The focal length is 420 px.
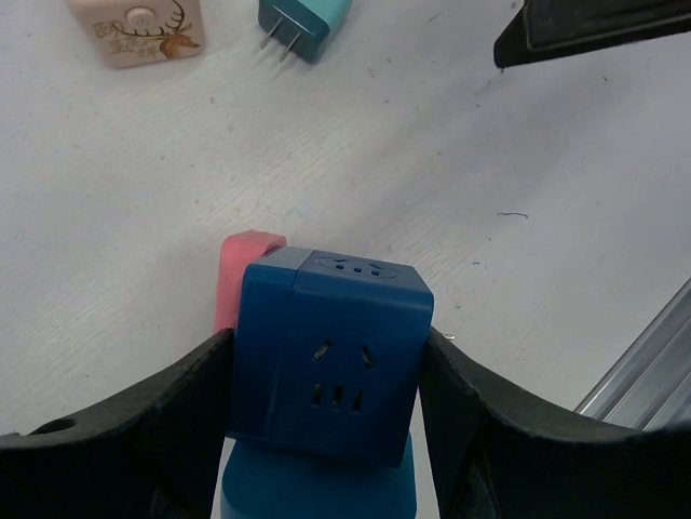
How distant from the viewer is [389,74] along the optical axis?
27.3cm

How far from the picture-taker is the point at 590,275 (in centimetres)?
30.4

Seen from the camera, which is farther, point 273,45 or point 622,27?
point 273,45

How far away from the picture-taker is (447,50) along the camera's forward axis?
0.28 metres

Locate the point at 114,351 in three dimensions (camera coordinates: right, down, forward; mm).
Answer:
(-128, 48, 225)

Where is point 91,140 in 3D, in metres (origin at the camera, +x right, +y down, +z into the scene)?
(-0.143, -0.067, 0.228)

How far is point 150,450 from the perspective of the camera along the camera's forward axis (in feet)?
0.26

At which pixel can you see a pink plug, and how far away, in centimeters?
[230,281], 15.0 centimeters

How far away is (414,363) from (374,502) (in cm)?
4.6

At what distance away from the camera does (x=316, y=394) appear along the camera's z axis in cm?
12.7

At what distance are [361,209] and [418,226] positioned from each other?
3.9cm

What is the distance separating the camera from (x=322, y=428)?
0.13m

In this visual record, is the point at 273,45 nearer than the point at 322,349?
No

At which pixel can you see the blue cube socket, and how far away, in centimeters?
(329,346), 12.6 centimeters

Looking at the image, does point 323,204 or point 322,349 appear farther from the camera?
point 323,204

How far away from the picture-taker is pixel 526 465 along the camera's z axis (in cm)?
6.1

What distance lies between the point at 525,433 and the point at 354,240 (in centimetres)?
20.5

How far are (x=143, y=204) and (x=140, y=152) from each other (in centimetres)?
2.9

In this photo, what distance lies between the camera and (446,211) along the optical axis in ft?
0.91
